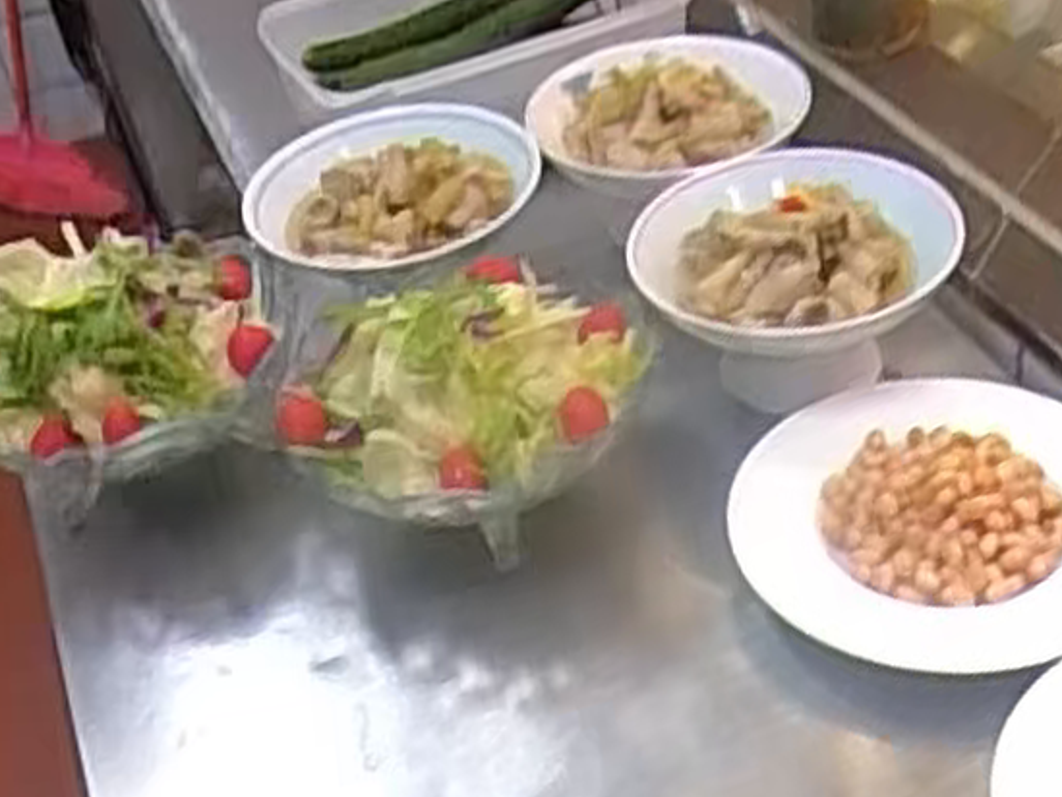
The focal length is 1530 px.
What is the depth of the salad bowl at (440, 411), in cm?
89.4
